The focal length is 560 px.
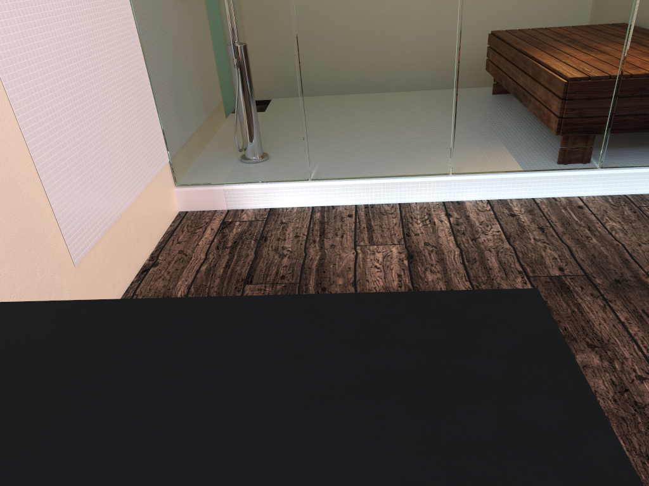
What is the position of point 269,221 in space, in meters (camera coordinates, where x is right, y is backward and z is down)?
(-0.26, -2.66, -0.21)

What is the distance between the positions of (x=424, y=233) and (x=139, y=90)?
137 centimetres

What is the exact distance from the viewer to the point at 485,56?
7.87 feet

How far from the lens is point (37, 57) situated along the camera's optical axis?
1.66m

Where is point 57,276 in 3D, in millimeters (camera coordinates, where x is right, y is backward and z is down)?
(-811, -1710, 35)

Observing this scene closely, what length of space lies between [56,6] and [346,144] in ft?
4.29

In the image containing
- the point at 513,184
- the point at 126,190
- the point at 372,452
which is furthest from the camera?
the point at 513,184

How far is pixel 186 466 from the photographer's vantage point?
41 centimetres

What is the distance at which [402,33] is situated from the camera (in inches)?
93.3

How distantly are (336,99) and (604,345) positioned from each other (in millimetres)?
1514

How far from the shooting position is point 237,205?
281cm

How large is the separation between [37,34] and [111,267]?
2.65 feet

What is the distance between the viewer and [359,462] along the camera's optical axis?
0.40 meters

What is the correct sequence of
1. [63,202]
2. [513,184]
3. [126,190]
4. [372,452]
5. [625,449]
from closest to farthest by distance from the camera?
[372,452], [625,449], [63,202], [126,190], [513,184]

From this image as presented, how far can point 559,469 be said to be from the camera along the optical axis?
39cm

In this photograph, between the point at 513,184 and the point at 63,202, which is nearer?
the point at 63,202

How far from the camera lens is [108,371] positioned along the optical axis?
0.51m

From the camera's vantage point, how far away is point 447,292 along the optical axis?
1.91 ft

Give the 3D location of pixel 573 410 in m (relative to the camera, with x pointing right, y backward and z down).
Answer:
(0.19, -0.43, 0.11)

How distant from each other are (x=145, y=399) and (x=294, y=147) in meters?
2.28

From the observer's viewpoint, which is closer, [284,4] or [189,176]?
[284,4]

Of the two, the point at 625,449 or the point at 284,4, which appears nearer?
the point at 625,449

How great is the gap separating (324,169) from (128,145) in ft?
2.97
